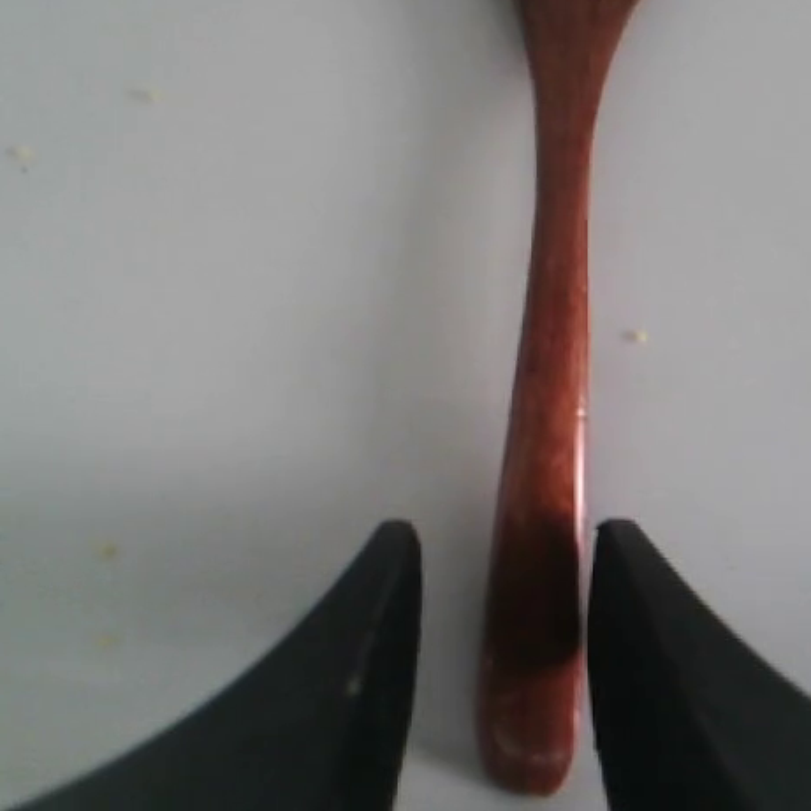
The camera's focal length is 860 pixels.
Still short of the wooden spoon after the jaws advance 10 centimeters straight ahead?
no
Do I correct left or right to get aligned with the wooden spoon?
Right, I think.
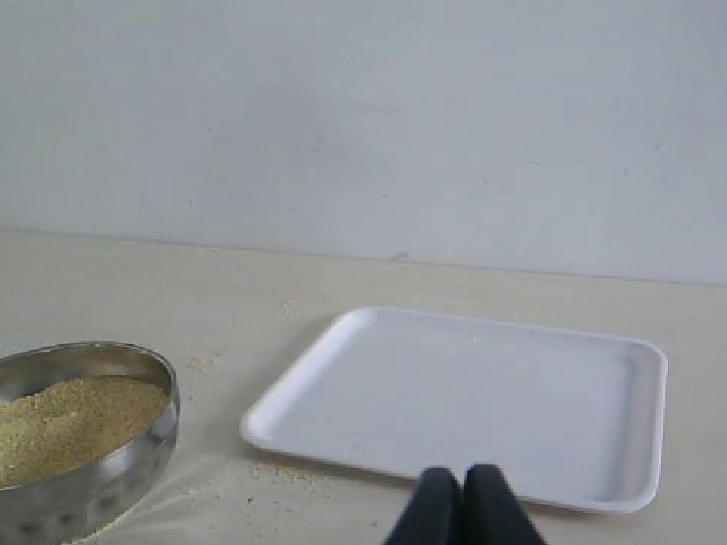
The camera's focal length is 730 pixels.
Still short of the tray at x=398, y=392 after the jaws advance 26 centimeters straight ahead?
yes
Do I correct left or right to get aligned with the steel bowl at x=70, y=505?
Left, I think.
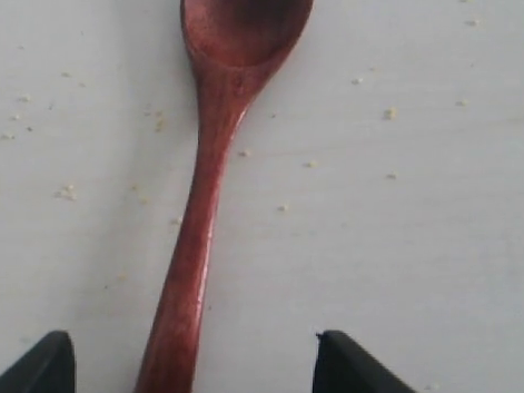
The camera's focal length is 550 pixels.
Still short of the spoon at x=241, y=25 after the jaws advance 22 centimeters straight ahead?
no
Do I correct left or right to get aligned with the spoon at x=241, y=25?
Right, I think.
